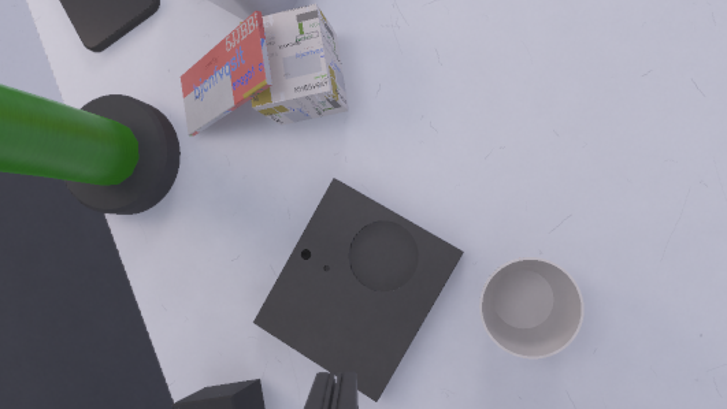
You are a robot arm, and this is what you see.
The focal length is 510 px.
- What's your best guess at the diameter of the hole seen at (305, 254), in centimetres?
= 0.8
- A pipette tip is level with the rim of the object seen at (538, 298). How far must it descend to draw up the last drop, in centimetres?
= 5.0
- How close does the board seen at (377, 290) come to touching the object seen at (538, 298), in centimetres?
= 2.5
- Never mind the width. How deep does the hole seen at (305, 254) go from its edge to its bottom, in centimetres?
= 1.1
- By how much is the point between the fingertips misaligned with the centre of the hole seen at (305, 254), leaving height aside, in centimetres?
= 8.7
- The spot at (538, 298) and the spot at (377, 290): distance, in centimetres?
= 10.9
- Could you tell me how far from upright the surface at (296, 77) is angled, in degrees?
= 90
